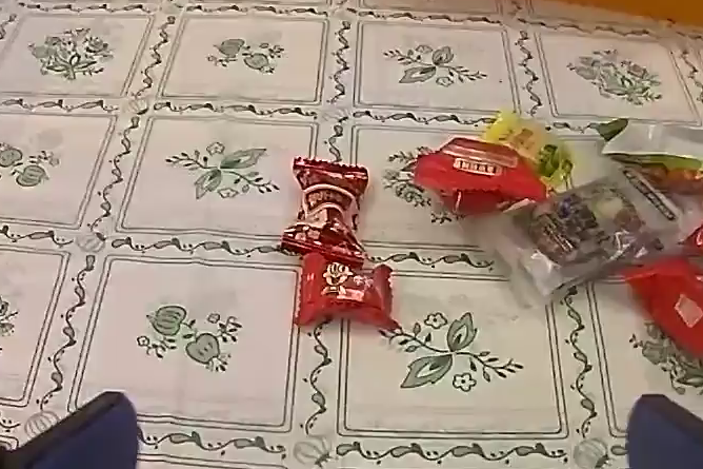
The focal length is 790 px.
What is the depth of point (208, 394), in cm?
27.8
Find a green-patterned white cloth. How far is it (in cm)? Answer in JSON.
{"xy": [46, 202], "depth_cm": 33.2}
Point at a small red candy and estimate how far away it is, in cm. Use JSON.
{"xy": [333, 288], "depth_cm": 29.7}
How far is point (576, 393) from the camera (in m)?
0.287
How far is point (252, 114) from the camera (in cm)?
37.8
